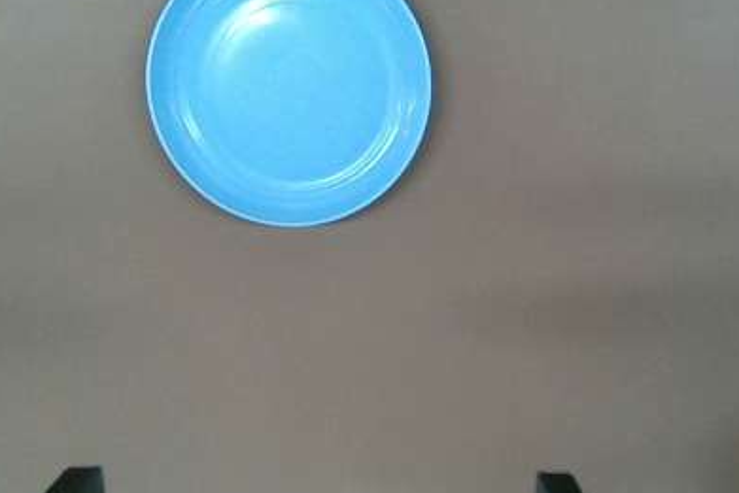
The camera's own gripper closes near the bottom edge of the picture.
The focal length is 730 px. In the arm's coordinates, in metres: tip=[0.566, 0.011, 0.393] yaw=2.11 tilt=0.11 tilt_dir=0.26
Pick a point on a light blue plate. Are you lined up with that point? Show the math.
Light blue plate: pixel (288, 80)
Going straight down, the gripper lands at: (369, 195)
Offset right in the image ≈ -0.057 m
Offset up in the image ≈ 0.082 m
Image right, in the arm's axes = (cos(yaw), sin(yaw)) = (cos(2.11), sin(2.11)) = (-0.513, 0.858)
Image up, in the arm's axes = (-sin(yaw), cos(yaw)) = (-0.858, -0.513)
Move = offset right × image right + offset up × image up = -0.057 × (-0.513, 0.858) + 0.082 × (-0.858, -0.513) = (-0.041, -0.091) m
Target = tip + move = (0.566, 0.011) + (-0.041, -0.091) = (0.525, -0.080) m
Length of the move = √((-0.041)² + (-0.091)²) = 0.100 m
Lined up (within 0.02 m)? 0.100 ≥ 0.02, so no
